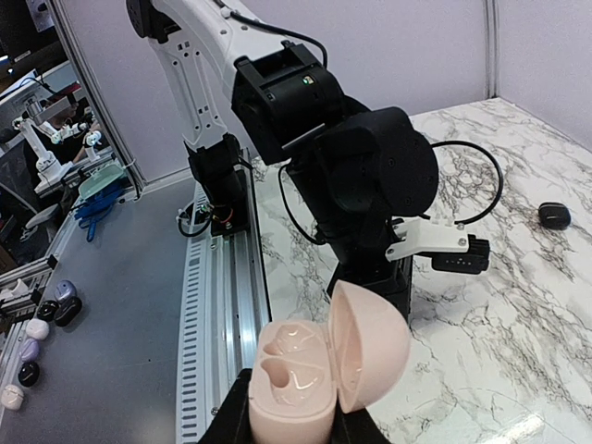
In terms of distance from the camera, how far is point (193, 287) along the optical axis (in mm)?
459

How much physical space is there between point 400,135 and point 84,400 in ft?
1.603

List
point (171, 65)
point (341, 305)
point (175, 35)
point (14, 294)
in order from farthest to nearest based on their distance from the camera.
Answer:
point (14, 294), point (171, 65), point (175, 35), point (341, 305)

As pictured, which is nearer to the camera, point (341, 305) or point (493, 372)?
point (341, 305)

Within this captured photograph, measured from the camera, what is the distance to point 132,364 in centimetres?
36.9

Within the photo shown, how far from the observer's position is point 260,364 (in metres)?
0.076

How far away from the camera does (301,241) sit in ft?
1.556

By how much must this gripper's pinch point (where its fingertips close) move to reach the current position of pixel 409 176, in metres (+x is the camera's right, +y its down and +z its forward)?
(0.075, -0.079, 0.096)

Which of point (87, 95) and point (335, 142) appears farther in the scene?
point (87, 95)

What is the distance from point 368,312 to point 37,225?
1.652 metres

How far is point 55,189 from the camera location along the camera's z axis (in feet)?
3.452

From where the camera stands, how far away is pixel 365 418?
0.063m

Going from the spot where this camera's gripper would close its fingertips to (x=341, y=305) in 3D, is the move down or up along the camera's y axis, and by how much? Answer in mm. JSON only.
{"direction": "up", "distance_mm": 29}

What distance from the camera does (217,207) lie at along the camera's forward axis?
570 mm

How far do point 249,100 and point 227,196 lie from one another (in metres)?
0.343

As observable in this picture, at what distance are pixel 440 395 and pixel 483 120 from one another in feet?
2.078

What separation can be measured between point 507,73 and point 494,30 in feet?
0.416

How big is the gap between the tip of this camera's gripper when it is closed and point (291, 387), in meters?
0.027

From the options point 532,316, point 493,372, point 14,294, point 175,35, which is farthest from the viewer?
point 14,294

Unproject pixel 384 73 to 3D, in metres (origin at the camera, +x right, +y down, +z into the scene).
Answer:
(0.239, -0.363, 0.710)

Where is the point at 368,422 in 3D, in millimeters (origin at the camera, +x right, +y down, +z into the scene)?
(19, 46, 62)

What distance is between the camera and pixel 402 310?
286mm

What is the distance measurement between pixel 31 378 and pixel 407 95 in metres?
1.016

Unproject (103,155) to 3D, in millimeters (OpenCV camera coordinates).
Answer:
(-715, -248, 1076)

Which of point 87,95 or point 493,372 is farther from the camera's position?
point 87,95

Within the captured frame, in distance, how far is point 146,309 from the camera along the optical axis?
17.49 inches

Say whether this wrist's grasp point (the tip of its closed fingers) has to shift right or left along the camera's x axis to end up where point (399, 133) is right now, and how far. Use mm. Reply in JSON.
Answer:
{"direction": "right", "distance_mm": 68}
